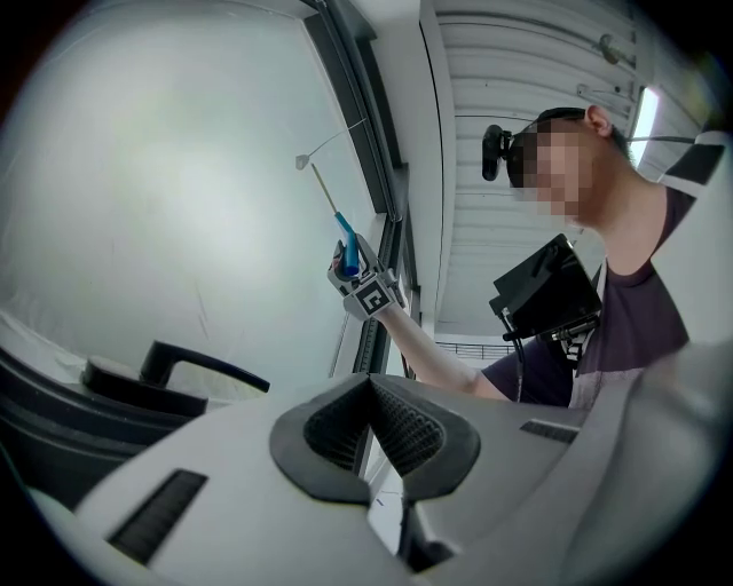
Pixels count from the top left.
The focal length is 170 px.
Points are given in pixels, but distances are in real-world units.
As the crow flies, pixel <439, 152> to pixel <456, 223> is ninety centimetres.
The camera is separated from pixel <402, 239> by seventy-two centimetres.
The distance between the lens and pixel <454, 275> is two hundred forty-one centimetres.
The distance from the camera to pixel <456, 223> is one hundred seventy-two centimetres.
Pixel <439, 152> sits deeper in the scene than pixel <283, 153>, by seventy-three centimetres.
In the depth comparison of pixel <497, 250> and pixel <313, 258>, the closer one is pixel <313, 258>.
